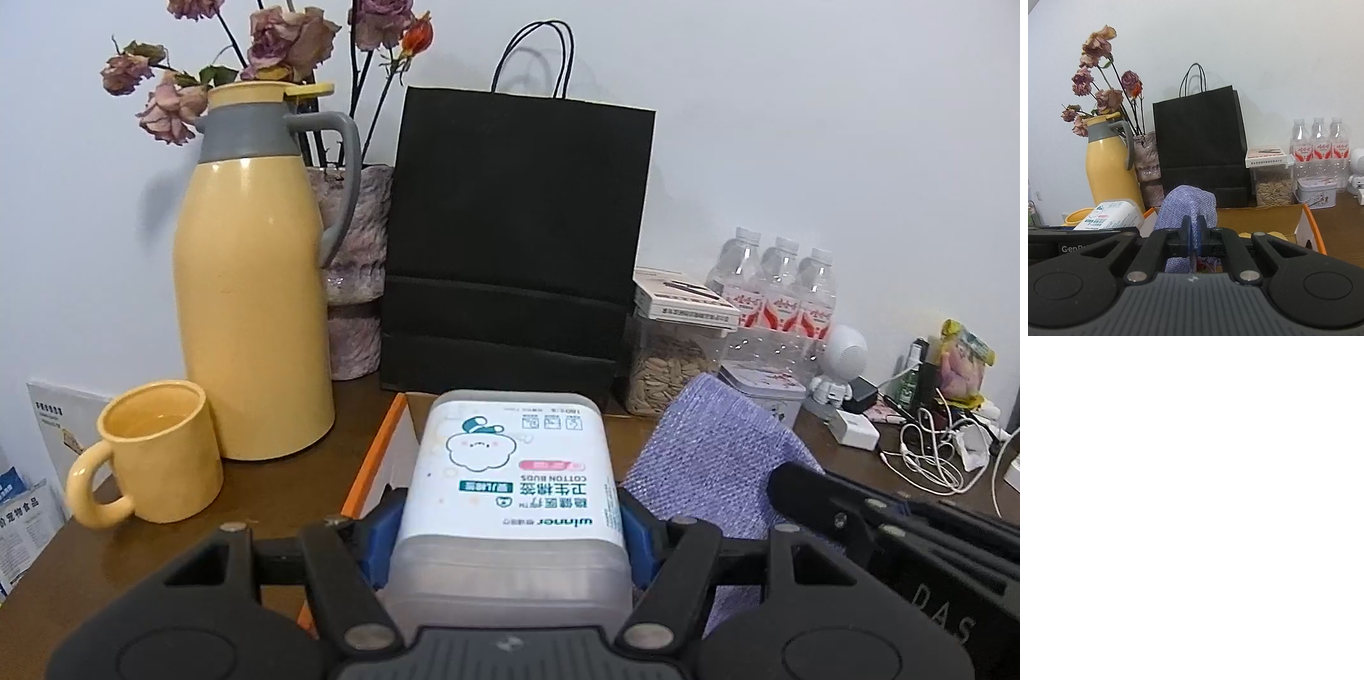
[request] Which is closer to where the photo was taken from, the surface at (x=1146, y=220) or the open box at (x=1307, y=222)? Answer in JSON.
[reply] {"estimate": "open box at (x=1307, y=222)"}
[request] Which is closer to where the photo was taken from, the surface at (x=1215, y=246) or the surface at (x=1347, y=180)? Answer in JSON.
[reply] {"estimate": "surface at (x=1215, y=246)"}
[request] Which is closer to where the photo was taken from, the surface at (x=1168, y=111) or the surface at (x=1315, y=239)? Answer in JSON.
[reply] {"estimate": "surface at (x=1315, y=239)"}
